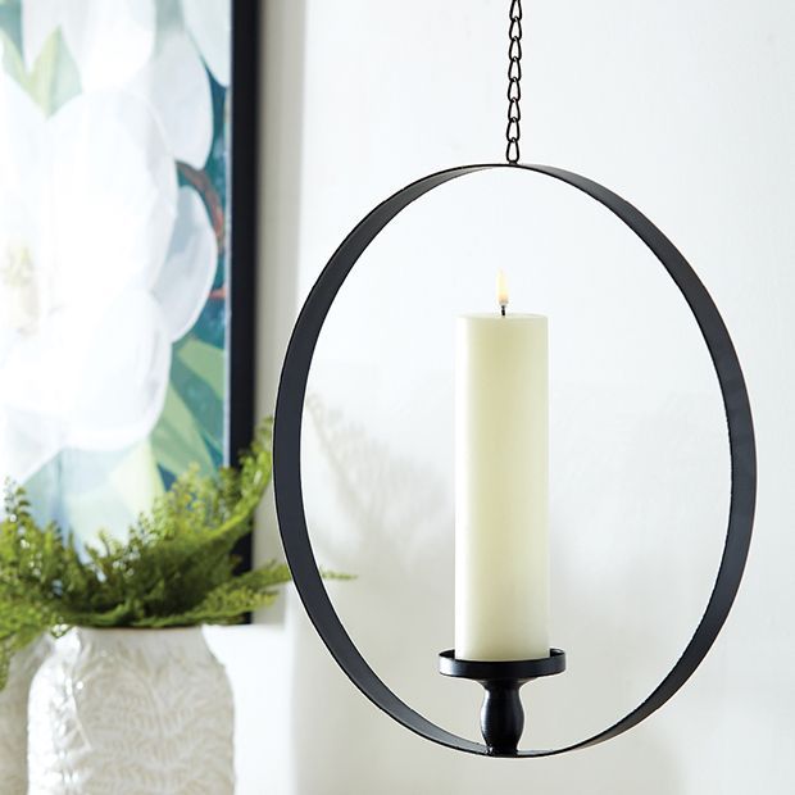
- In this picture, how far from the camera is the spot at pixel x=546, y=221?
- 1.57 m
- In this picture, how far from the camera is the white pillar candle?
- 1.17 m
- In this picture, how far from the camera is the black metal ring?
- 1.27 m
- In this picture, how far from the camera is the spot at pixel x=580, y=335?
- 1.53 m
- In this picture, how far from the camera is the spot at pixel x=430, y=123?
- 1.73 m
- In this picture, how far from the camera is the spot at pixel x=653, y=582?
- 1.47 m
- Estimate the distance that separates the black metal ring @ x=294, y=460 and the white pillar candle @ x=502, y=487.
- 0.16 m
